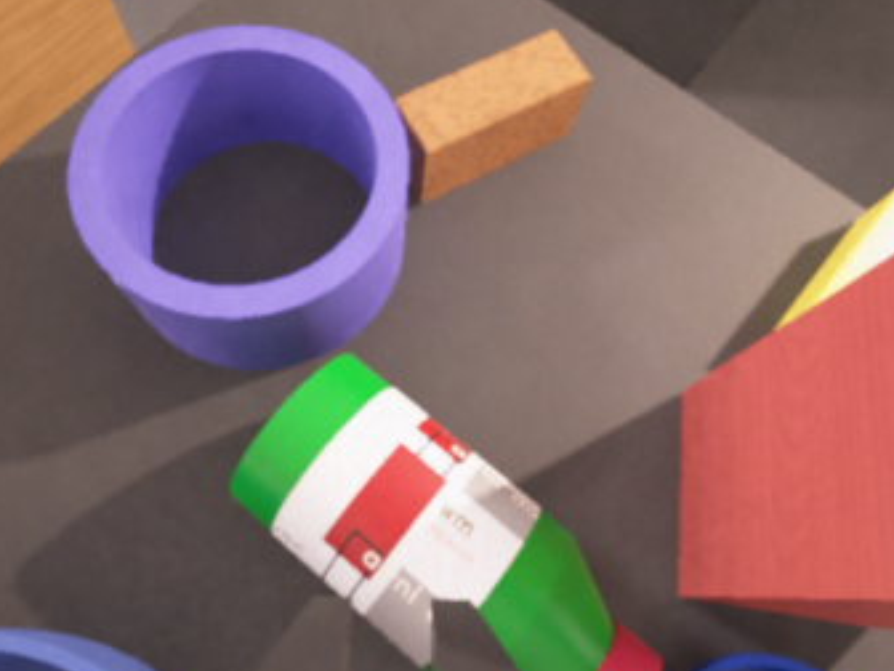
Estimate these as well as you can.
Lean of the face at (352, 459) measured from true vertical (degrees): 89 degrees
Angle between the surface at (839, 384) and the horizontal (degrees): 90 degrees
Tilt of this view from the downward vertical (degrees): 19 degrees
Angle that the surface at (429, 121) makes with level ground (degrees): 1 degree
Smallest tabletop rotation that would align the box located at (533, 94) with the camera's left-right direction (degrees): 30 degrees
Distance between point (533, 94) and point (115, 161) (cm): 13 centimetres
